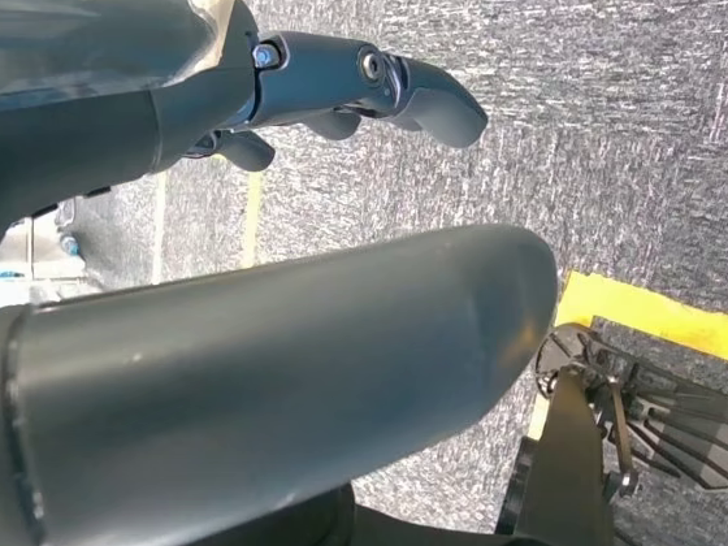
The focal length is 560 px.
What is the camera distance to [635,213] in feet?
1.296

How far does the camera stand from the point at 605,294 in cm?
41.0

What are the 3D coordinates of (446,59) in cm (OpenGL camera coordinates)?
(7.4, 19.3, -50.4)

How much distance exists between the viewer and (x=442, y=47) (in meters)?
0.505

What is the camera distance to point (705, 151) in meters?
0.365

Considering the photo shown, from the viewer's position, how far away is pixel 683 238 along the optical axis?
374mm

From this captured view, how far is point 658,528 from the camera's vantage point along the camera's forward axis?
38.8cm

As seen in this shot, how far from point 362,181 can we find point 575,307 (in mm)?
254

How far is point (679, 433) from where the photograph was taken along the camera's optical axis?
0.370 m

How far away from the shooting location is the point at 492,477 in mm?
484

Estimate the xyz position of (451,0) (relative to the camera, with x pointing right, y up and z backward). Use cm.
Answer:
(7.8, 24.5, -49.9)

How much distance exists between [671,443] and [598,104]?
238 mm

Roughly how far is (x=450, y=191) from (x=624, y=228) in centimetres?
15.3

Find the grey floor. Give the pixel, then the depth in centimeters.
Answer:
(701, 148), 36.6 centimeters

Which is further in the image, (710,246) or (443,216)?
(443,216)

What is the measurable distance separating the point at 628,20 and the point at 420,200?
8.55 inches
